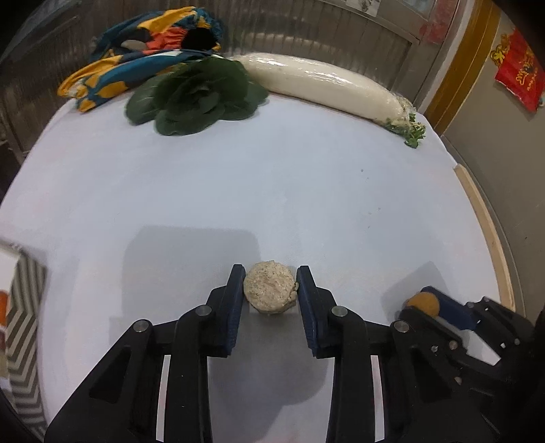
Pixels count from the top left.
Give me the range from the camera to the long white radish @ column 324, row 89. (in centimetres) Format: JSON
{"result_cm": 25.0}

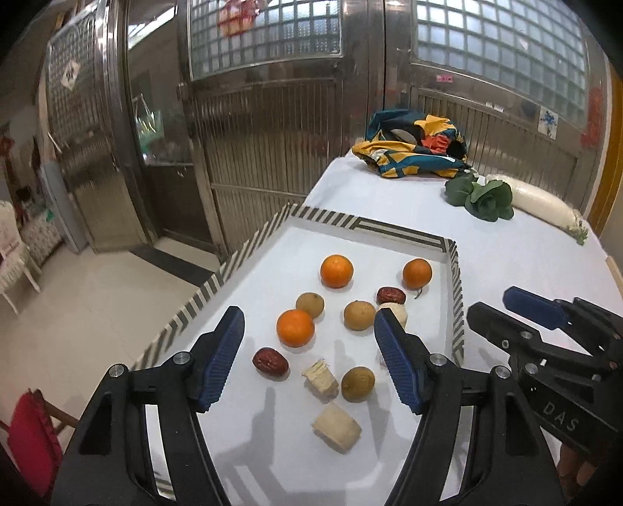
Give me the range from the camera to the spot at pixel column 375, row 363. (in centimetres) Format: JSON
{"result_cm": 18.0}

